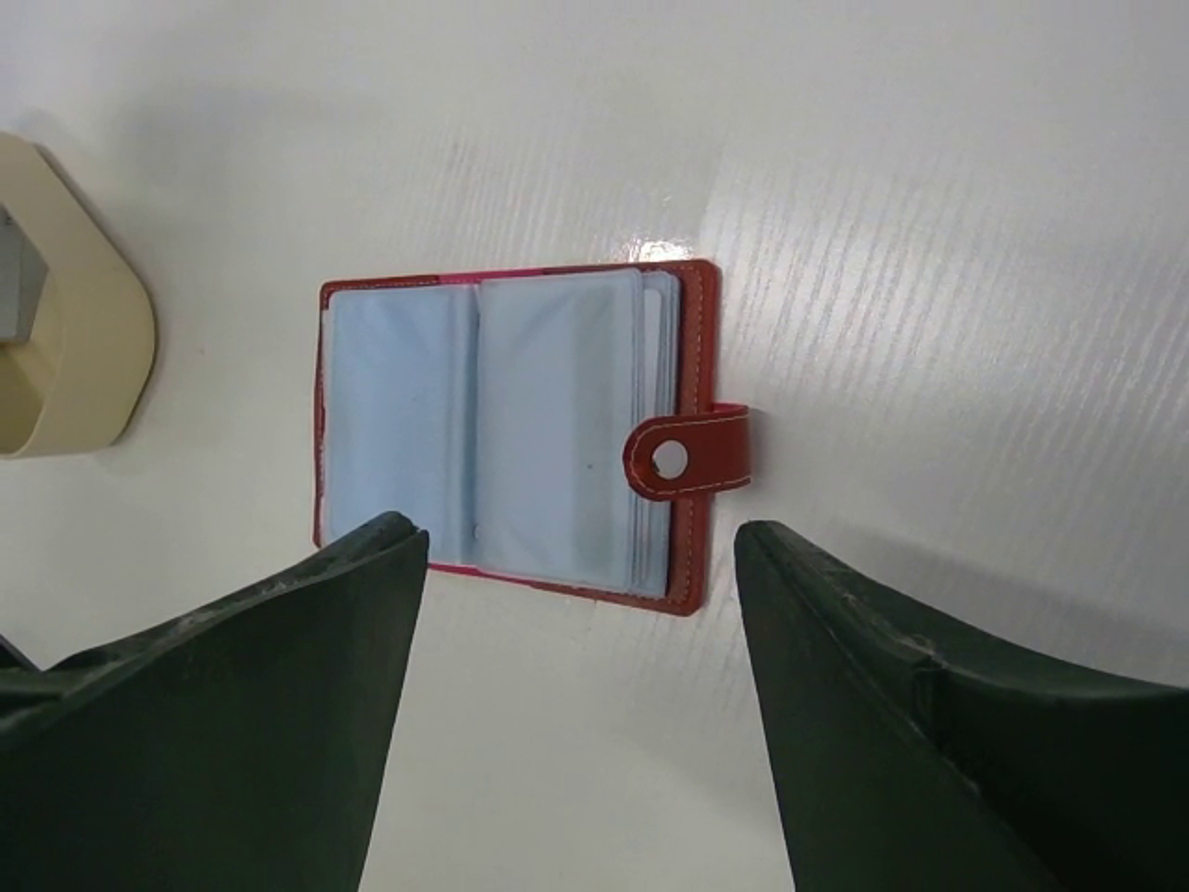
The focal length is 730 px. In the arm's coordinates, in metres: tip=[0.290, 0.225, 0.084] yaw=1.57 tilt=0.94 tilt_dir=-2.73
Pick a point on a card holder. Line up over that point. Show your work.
Card holder: pixel (485, 400)
Going straight down, the gripper lands at: (656, 510)
Offset right in the image ≈ -0.072 m
Offset up in the image ≈ 0.028 m
Image right, in the arm's axes = (cos(yaw), sin(yaw)) = (cos(1.57), sin(1.57)) = (0.001, 1.000)
Image up, in the arm's axes = (-sin(yaw), cos(yaw)) = (-1.000, 0.001)
Move = offset right × image right + offset up × image up = -0.072 × (0.001, 1.000) + 0.028 × (-1.000, 0.001) = (-0.028, -0.072) m
Target = tip + move = (0.290, 0.225) + (-0.028, -0.072) = (0.262, 0.153) m
Length of the move = √((-0.028)² + (-0.072)²) = 0.077 m
Lined up before moving (within 0.02 m)? 0.077 ≥ 0.02, so no
